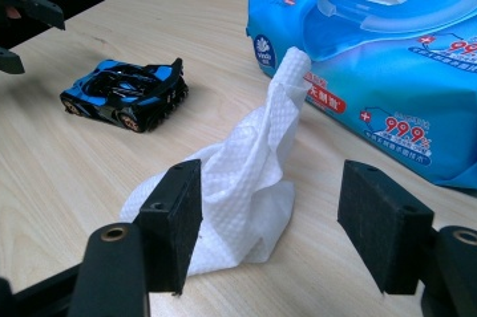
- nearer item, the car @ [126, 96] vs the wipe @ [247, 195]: the wipe
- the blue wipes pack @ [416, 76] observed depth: 14cm
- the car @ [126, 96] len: 13cm
